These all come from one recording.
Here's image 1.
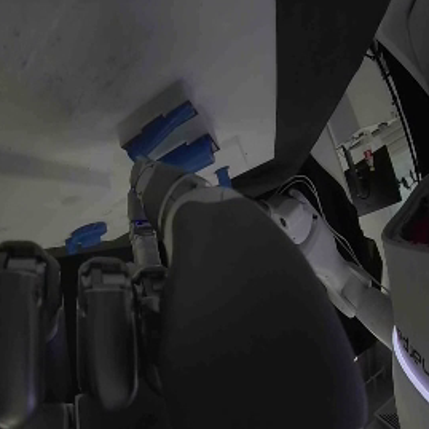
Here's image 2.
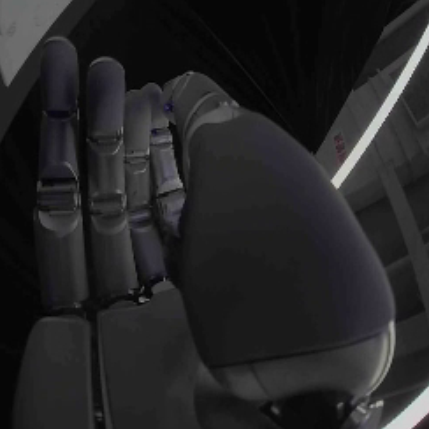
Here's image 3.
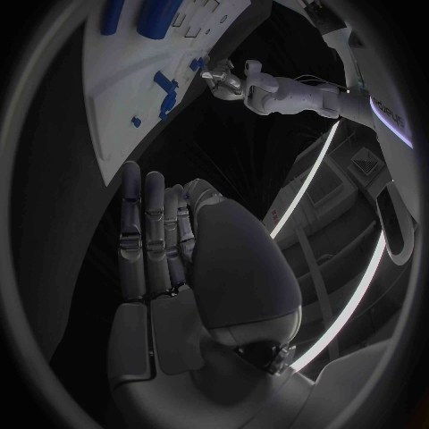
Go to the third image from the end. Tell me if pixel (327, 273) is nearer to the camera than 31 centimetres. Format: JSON {"result": false}
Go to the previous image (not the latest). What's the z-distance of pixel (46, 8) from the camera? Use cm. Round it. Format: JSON {"result_cm": 19}
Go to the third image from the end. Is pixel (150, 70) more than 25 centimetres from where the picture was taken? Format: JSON {"result": false}
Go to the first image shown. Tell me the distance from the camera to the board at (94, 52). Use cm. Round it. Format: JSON {"result_cm": 8}
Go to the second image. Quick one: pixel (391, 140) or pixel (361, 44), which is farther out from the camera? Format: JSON {"result": "pixel (391, 140)"}
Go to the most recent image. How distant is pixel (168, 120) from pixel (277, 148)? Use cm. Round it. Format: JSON {"result_cm": 116}
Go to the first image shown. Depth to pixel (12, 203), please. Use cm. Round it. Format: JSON {"result_cm": 13}
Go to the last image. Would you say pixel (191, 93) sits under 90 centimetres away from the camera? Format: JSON {"result": true}
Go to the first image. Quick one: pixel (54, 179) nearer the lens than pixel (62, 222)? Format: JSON {"result": true}
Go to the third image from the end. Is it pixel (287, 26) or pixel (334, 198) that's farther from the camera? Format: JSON {"result": "pixel (334, 198)"}
